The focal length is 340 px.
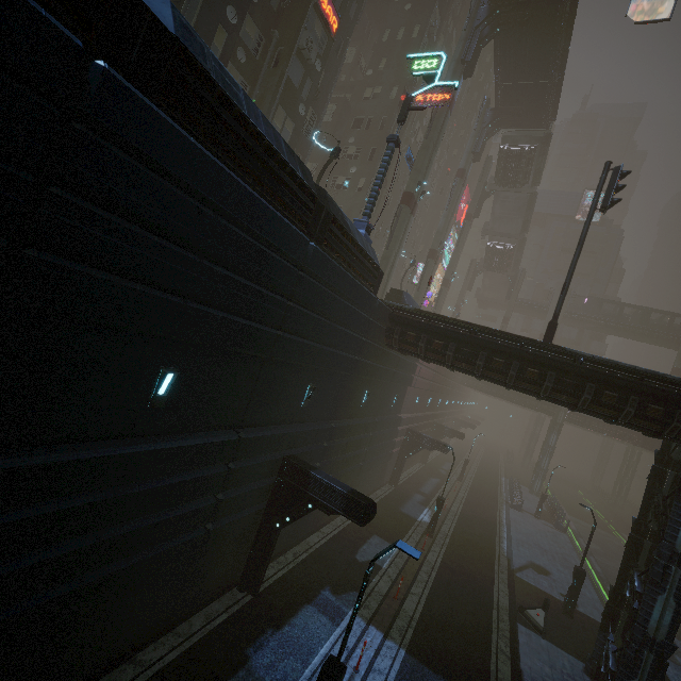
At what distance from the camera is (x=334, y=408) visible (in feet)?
49.9

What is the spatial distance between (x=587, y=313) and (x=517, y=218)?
21.1 meters

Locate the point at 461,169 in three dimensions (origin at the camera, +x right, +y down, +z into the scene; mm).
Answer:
(12636, -17868, 35625)

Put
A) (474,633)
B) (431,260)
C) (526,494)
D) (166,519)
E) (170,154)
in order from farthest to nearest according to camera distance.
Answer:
(526,494) > (431,260) > (474,633) > (166,519) > (170,154)

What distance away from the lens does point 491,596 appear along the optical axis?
17.2m

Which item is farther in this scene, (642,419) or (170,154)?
(642,419)

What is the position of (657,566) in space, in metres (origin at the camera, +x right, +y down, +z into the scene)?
(10.94, 7.81, 11.77)

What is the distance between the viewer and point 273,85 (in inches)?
757

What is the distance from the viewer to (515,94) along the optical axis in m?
33.1

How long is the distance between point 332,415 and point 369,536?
8413 mm

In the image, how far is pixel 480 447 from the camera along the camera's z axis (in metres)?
67.4

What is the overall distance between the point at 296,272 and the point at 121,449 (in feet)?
19.4

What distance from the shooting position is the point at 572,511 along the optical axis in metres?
46.6

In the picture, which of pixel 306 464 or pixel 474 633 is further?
pixel 474 633

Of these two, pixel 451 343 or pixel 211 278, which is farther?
pixel 451 343

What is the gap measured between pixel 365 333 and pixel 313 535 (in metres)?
10.5

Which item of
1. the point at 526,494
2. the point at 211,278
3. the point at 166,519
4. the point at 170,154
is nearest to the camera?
the point at 170,154

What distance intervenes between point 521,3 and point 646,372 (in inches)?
1136

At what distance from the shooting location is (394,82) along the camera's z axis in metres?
31.1

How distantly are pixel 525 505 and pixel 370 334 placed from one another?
108 ft

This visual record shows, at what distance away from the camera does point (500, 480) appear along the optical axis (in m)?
44.4

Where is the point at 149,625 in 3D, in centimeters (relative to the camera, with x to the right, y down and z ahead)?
(-513, 765, 915)

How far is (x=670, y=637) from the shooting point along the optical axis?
1134 centimetres
